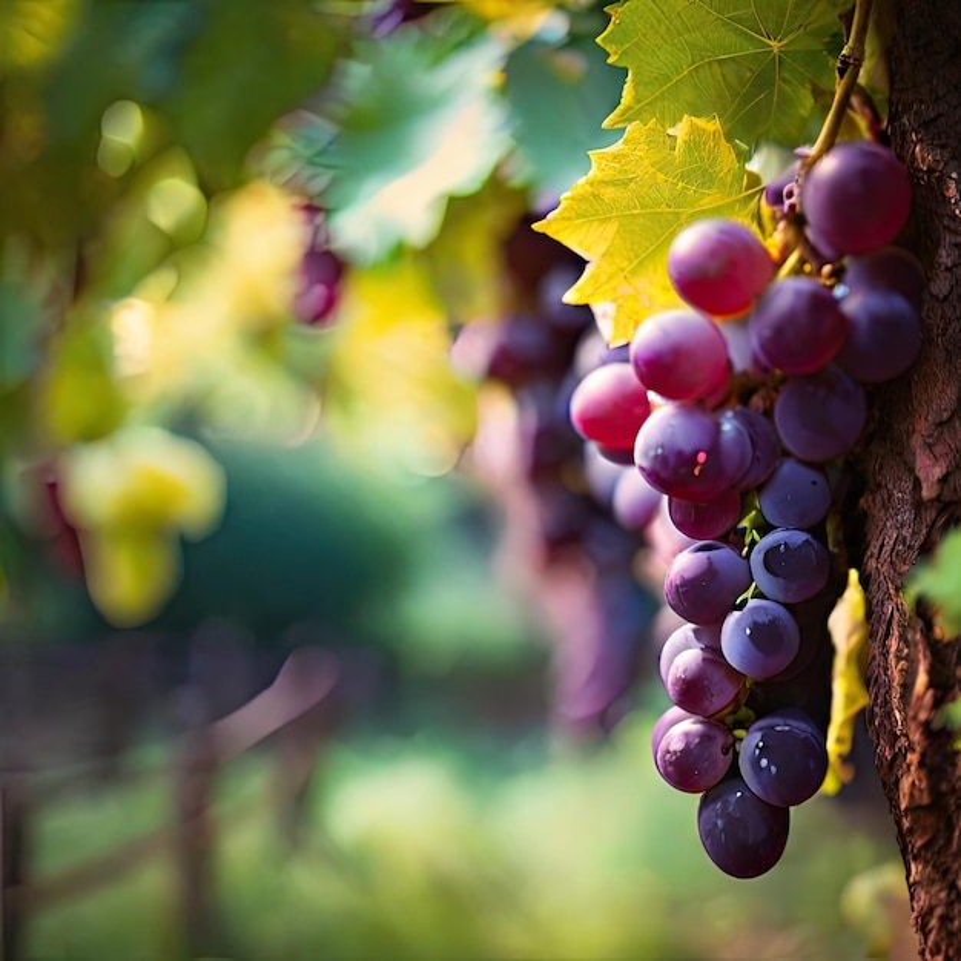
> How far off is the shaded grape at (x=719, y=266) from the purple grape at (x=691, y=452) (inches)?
1.5
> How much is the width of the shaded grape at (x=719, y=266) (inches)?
0.9
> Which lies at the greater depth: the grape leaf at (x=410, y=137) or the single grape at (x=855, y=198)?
grape leaf
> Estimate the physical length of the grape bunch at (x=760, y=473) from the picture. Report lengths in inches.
5.9
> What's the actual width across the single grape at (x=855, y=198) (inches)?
0.9
